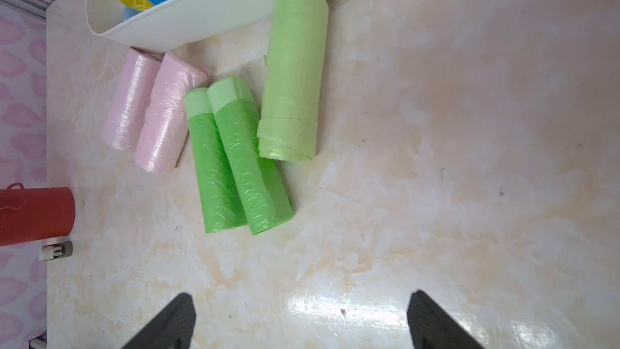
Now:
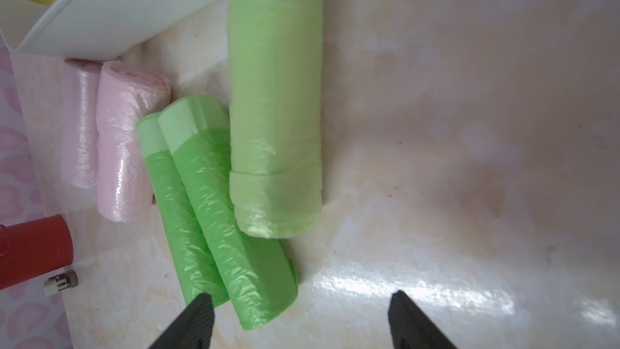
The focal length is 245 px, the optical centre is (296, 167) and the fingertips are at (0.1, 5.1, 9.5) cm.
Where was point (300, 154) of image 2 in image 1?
[307, 109]
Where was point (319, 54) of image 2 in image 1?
[322, 56]
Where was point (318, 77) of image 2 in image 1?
[321, 69]
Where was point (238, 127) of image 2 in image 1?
[270, 90]
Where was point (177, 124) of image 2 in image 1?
[222, 93]
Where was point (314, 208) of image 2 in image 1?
[312, 148]
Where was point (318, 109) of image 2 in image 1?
[319, 87]
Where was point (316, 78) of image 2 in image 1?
[319, 69]
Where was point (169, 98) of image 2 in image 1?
[209, 81]
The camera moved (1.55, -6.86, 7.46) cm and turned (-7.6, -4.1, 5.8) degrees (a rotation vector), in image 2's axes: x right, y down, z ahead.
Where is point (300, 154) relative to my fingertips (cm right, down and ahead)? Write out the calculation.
Match in image 1: (307, 109)
Lens distortion: small, but non-square pixels can throw off triangulation
Depth ≈ 12.9 cm
Right of the camera = (x − centre x) × depth ÷ focal length = (300 − 296) × 12.9 ÷ 245 = 0.2 cm
Down from the camera = (y − centre y) × depth ÷ focal length = (154 − 167) × 12.9 ÷ 245 = -0.7 cm
Offset = (right, down, depth) − fingertips = (0.2, -0.7, 12.9) − (0.1, 5.1, 9.5) = (0.1, -5.8, 3.4) cm
Between the fingers? no
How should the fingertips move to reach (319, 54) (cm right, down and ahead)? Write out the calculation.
Match in image 1: (322, 56)
Lens distortion: small, but non-square pixels can throw off triangulation
Depth ≈ 13.1 cm
Right of the camera ≈ 1.2 cm
Down from the camera ≈ -5.6 cm
Offset = (right, down, depth) − fingertips = (1.2, -5.6, 13.1) − (0.1, 5.1, 9.5) = (1.1, -10.7, 3.6) cm
Between the fingers? no
